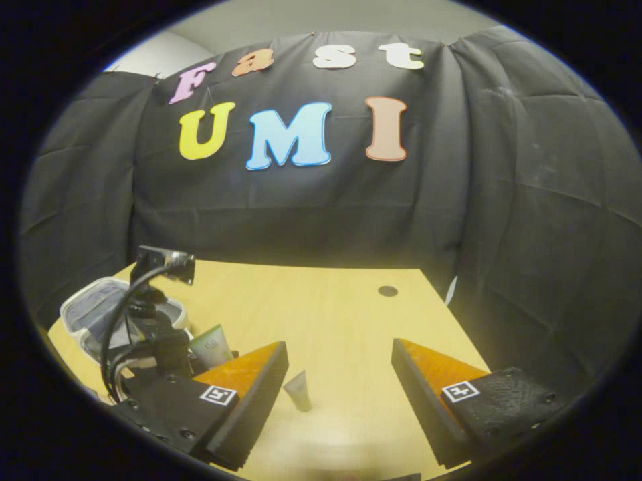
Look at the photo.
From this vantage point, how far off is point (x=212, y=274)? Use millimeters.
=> 640 mm
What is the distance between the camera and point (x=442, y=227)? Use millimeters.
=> 723 mm
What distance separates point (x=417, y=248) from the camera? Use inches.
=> 30.8 in
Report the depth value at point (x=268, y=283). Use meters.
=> 0.599 m
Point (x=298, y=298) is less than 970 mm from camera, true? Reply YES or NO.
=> YES
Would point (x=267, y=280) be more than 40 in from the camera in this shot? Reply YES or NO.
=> NO
